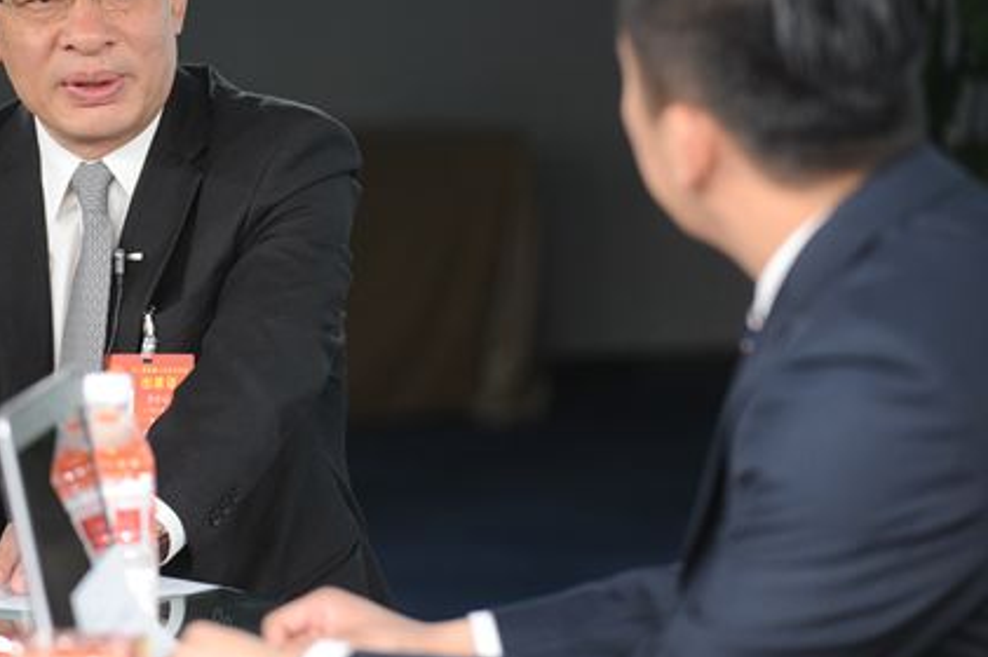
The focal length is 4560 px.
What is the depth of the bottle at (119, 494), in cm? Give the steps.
Edges: (109, 371), (147, 615)
Real size ≈ 17.7 cm
Size in the image = √((147 - 109)² + (615 - 371)²) = 247 px
Depth = focal length × real size / size in the image = 4560 × 17.7 / 247 = 326.8 cm
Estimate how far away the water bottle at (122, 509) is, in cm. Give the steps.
Edges: (114, 371), (147, 615)
Real size ≈ 17.7 cm
Size in the image = √((147 - 114)² + (615 - 371)²) = 246 px
Depth = focal length × real size / size in the image = 4560 × 17.7 / 246 = 328.1 cm
